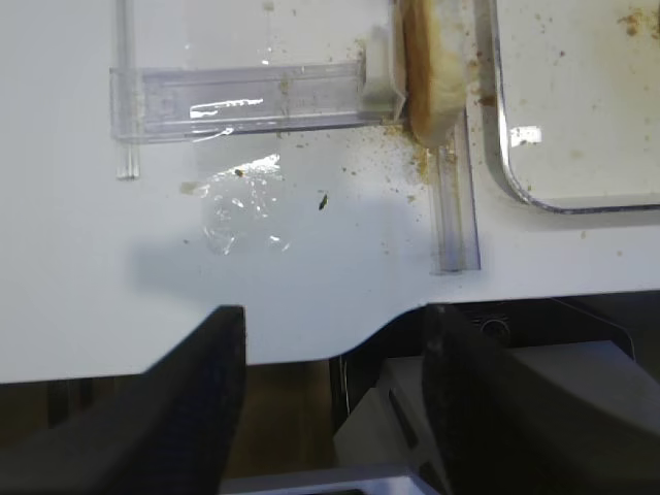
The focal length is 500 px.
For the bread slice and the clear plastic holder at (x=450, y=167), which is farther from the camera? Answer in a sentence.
Of the bread slice and the clear plastic holder at (x=450, y=167), the more remote from the camera is the clear plastic holder.

